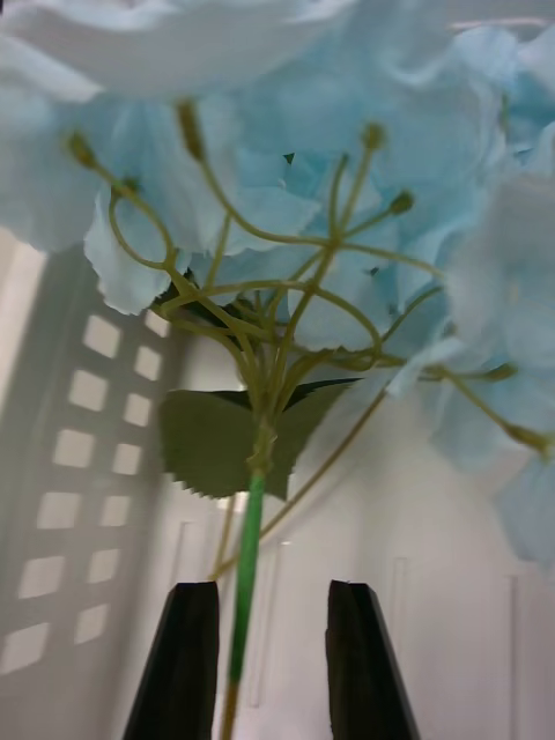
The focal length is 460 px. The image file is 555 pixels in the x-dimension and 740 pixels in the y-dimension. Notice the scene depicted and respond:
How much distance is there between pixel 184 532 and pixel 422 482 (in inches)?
4.84

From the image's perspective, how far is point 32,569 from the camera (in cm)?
17.9

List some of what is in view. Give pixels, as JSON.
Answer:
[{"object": "green stem", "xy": [248, 555]}]

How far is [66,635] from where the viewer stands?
19.9cm

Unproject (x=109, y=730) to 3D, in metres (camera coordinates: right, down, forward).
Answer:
(-0.077, 0.168, 0.209)

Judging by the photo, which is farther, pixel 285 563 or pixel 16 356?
pixel 285 563

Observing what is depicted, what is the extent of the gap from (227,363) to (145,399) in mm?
49

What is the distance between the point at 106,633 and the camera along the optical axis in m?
0.221

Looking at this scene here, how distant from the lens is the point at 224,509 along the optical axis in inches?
9.12

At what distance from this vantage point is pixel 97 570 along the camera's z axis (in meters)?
0.218

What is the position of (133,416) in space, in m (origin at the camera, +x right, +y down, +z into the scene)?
(-0.074, 0.024, 0.237)

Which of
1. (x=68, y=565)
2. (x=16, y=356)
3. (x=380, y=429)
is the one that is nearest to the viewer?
(x=16, y=356)

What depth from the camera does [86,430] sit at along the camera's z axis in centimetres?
20.4

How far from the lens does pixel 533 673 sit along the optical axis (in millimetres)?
193

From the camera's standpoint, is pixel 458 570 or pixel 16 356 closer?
pixel 16 356

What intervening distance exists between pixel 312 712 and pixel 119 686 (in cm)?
9.3

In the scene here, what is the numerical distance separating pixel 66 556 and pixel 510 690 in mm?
200

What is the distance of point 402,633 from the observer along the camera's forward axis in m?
0.204
